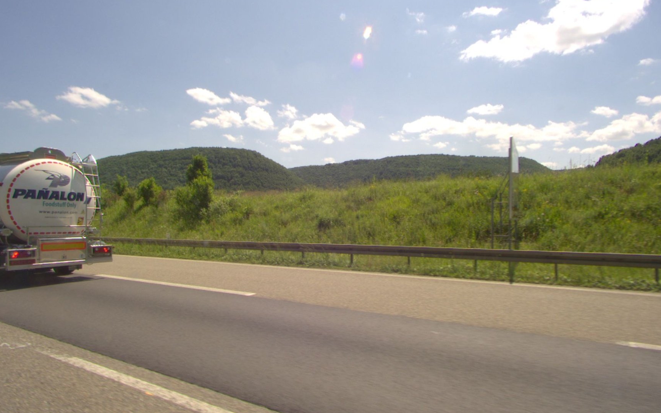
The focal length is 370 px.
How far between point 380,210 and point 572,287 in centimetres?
973

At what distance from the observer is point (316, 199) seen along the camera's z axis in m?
21.3

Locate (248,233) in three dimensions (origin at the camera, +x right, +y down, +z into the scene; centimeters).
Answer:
(-435, 135, 1972)

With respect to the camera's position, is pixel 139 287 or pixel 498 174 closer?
pixel 139 287

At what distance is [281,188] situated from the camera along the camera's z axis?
21.8 meters

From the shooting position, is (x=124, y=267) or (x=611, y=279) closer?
(x=611, y=279)

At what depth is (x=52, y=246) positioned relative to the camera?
872 centimetres

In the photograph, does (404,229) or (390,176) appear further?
(390,176)

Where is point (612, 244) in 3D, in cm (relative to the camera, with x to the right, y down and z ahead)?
(888, 117, 1200)

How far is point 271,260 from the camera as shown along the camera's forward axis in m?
14.0

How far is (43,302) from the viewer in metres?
6.89

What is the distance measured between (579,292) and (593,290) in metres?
0.55

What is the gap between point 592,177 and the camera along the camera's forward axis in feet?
49.5

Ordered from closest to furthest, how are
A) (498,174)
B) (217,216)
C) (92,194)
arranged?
(92,194) < (498,174) < (217,216)

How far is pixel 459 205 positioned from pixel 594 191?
477 centimetres

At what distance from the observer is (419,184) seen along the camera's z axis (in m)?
20.4

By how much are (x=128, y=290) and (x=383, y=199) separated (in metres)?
12.9

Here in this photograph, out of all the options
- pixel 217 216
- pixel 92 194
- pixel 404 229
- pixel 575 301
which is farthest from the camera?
pixel 217 216

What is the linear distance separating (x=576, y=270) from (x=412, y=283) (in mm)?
4347

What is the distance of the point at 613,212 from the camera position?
13.0 meters

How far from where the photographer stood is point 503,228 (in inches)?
569

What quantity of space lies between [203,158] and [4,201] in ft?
102

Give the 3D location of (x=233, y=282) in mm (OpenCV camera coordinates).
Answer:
(-2493, 1881, 9564)
